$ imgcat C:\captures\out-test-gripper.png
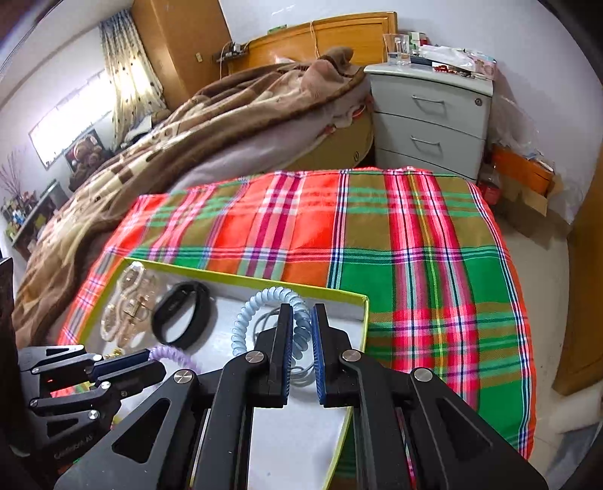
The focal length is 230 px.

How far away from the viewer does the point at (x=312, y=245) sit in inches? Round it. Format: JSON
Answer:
{"result_in": 8}
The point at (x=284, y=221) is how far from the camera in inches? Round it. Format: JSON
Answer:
{"result_in": 9}
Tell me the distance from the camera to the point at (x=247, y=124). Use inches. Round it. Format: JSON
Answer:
{"result_in": 19}
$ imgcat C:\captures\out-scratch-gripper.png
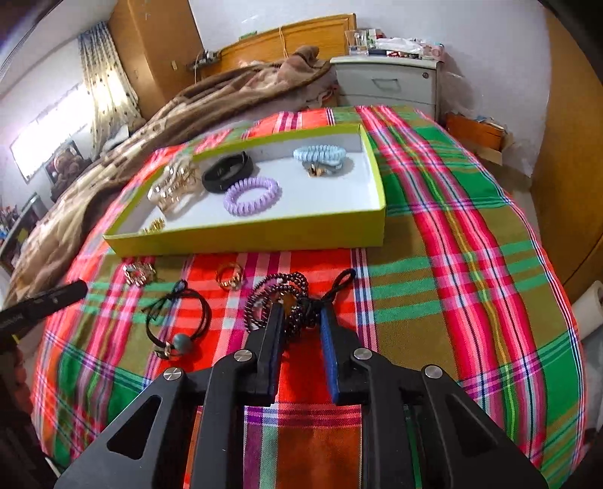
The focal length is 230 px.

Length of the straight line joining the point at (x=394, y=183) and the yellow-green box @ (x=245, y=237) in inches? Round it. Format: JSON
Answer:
{"result_in": 5}
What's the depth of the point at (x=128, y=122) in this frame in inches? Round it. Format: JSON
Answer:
{"result_in": 66}
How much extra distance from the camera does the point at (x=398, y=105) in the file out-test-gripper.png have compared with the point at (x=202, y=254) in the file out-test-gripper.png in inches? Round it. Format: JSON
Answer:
{"result_in": 13}
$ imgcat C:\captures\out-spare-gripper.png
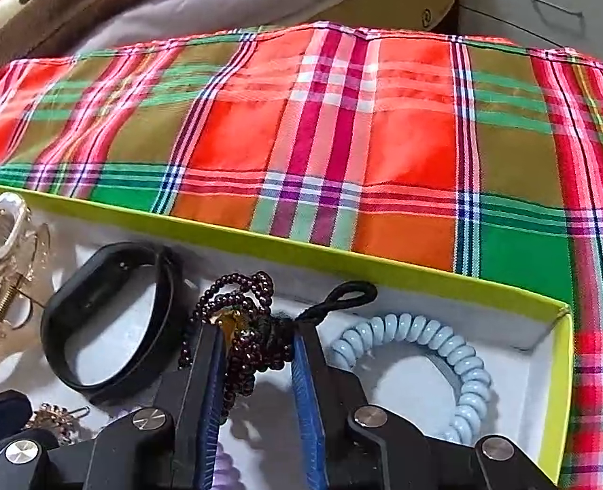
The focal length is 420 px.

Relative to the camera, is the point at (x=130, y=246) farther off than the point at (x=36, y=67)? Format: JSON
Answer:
{"result": false}
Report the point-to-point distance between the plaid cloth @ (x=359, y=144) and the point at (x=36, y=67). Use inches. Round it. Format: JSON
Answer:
{"result_in": 12}
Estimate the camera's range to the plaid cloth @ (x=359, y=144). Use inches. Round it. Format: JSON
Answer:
{"result_in": 7}
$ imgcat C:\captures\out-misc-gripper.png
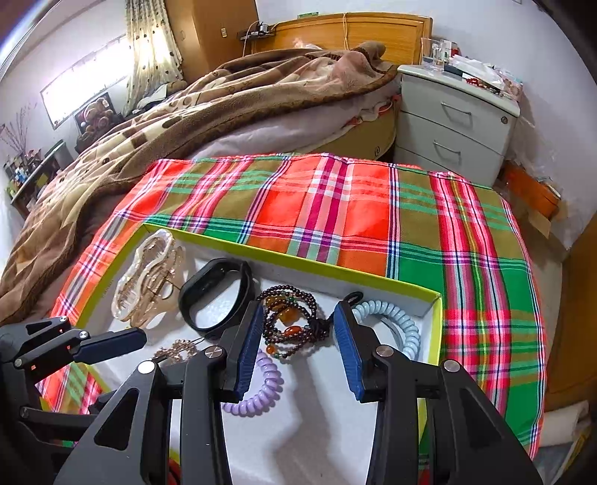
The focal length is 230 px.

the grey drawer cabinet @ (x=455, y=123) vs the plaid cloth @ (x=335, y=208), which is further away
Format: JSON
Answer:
{"result": "grey drawer cabinet"}
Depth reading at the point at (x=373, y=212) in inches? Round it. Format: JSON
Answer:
{"result_in": 8}
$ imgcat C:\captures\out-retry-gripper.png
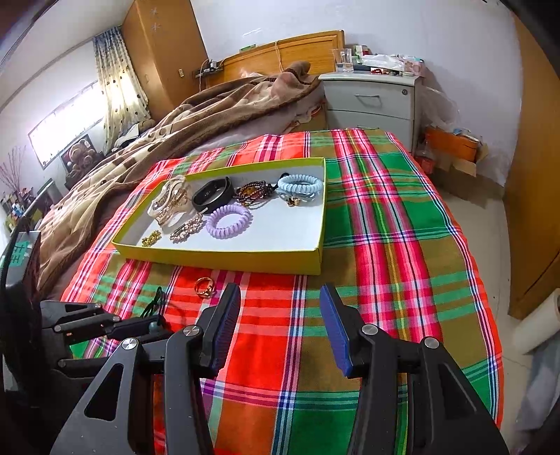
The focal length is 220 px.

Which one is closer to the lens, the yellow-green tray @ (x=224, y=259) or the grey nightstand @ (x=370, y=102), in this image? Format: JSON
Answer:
{"result": "yellow-green tray"}
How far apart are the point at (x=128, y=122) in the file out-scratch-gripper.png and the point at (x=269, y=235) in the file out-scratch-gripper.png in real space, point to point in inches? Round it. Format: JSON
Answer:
{"result_in": 108}
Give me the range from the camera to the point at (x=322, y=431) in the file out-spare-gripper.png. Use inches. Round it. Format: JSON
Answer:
{"result_in": 3}
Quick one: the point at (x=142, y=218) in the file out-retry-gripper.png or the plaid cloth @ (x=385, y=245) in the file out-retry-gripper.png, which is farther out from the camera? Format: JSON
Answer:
{"result": "point at (x=142, y=218) in the file out-retry-gripper.png"}
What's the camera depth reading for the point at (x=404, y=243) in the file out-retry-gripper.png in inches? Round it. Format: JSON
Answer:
{"result_in": 7}
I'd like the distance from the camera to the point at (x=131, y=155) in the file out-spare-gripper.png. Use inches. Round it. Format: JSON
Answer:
{"result_in": 8}
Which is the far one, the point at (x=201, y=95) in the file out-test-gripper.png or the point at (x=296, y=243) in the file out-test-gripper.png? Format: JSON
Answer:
{"result": "point at (x=201, y=95) in the file out-test-gripper.png"}
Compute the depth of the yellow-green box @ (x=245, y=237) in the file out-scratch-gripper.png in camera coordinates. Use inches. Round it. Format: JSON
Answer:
{"result_in": 6}
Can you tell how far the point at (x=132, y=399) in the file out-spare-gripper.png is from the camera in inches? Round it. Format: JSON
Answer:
{"result_in": 5}
